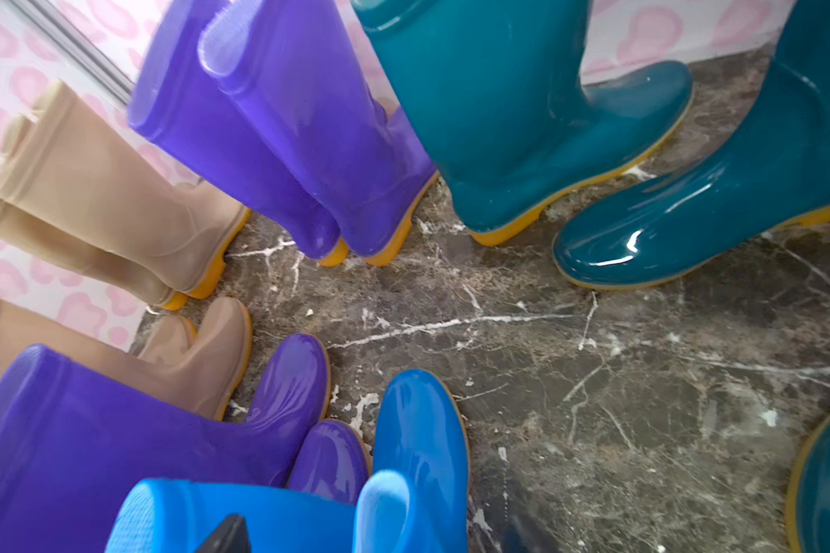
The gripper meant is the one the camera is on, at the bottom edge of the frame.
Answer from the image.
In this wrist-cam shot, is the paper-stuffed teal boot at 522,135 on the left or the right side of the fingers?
Right
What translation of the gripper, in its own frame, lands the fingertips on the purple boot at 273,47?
Left: 7.2 centimetres; up: 13.2 centimetres; forward: 25.5 centimetres
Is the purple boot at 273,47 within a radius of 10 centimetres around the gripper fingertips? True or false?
False
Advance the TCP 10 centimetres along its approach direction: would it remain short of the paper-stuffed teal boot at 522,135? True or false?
True
